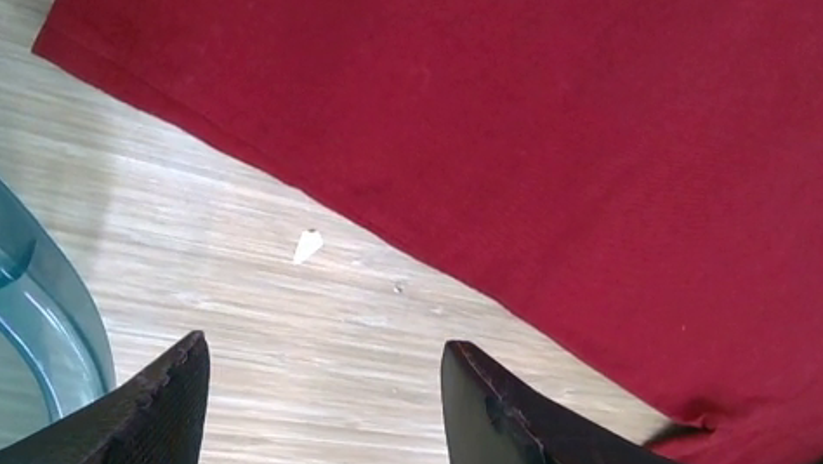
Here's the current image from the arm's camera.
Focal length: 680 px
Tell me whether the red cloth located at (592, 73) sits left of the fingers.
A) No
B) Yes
A) No
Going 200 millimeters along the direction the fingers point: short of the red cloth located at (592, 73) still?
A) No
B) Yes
A) No
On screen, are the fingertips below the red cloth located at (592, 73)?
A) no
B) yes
B) yes
